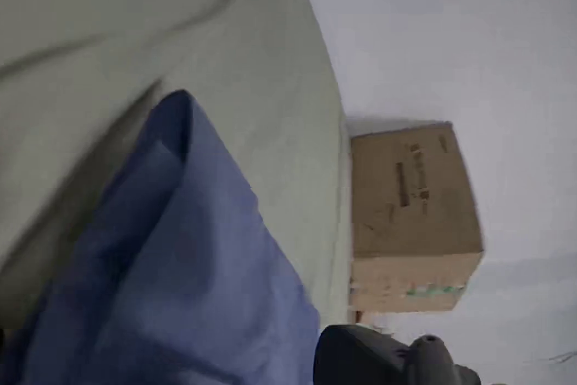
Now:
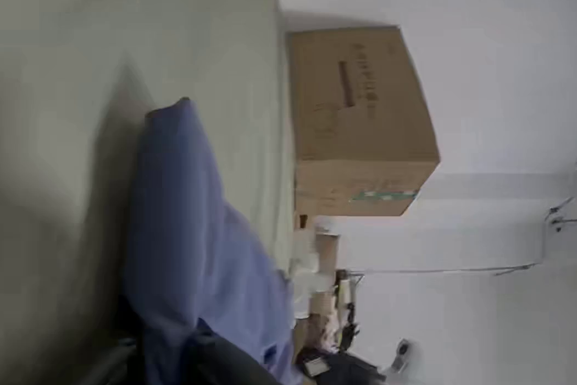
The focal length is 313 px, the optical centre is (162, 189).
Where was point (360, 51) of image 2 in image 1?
[415, 152]
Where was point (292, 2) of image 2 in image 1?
[355, 107]
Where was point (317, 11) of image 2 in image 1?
[377, 115]
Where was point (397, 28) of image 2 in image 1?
[449, 125]
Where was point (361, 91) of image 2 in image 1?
[415, 190]
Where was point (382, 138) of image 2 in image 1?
[432, 235]
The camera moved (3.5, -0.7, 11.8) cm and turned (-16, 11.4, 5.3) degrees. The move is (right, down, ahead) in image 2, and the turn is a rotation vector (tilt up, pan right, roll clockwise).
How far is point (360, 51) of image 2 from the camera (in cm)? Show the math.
In image 1: (415, 152)
Lens distortion: too large to triangulate
Estimated depth ~ 94.5 cm
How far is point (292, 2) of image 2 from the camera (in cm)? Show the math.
In image 1: (355, 107)
Lens distortion: too large to triangulate
Estimated depth ~ 97.1 cm
